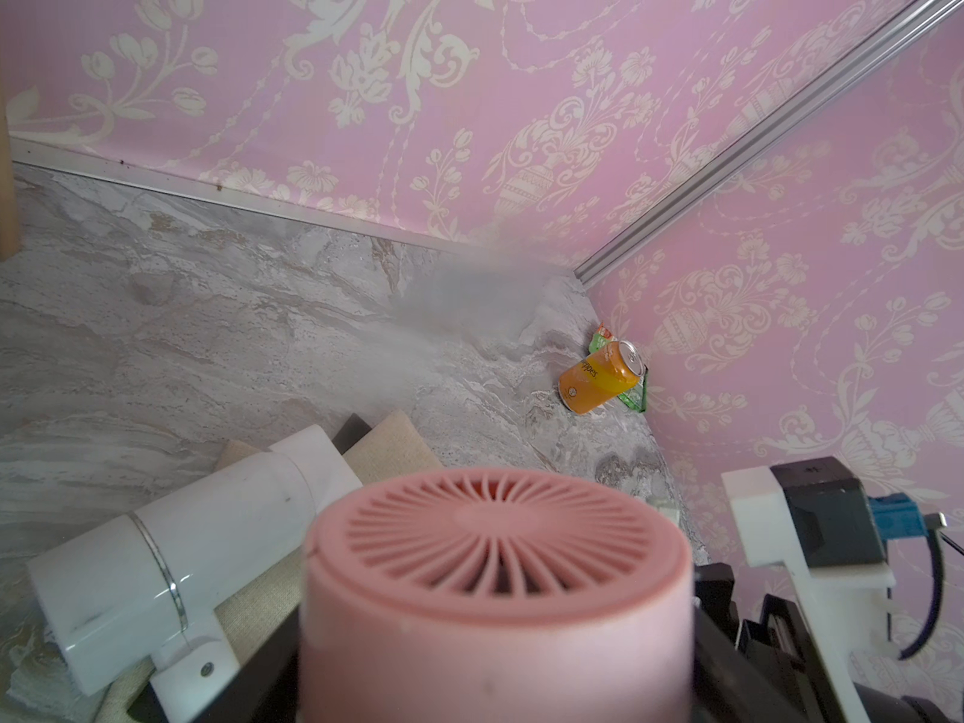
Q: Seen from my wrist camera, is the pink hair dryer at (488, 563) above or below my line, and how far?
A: up 2.8 cm
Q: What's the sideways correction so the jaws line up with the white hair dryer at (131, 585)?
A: left 16.9 cm
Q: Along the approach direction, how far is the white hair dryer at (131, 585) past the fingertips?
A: 6.1 cm
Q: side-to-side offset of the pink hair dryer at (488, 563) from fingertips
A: left 0.1 cm
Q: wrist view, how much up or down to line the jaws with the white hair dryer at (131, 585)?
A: down 8.7 cm
